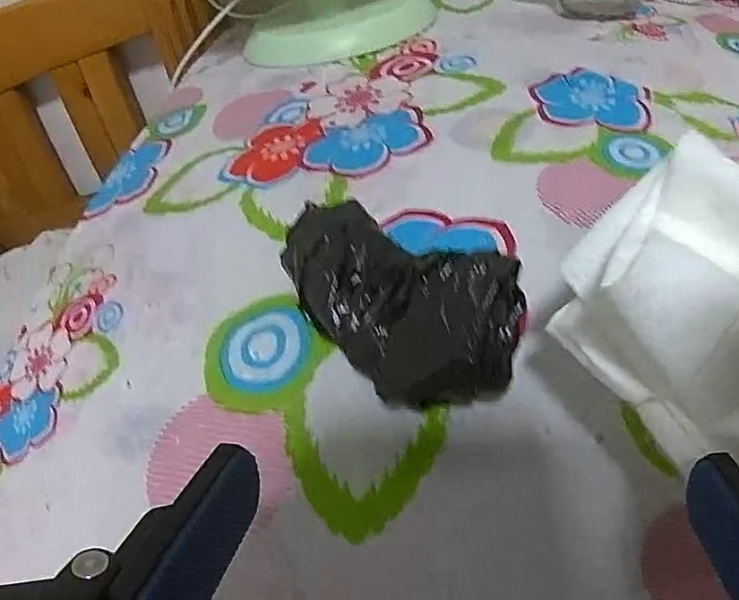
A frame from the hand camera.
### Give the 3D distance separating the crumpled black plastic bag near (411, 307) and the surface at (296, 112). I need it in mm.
approx 232 mm

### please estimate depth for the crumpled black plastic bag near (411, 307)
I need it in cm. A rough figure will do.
16 cm or so.

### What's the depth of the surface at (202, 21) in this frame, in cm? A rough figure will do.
Roughly 52 cm.

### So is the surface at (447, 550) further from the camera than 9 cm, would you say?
yes

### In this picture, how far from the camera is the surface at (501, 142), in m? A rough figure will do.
The depth is 0.28 m.

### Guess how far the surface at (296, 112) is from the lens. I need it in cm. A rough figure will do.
Somewhere near 35 cm.

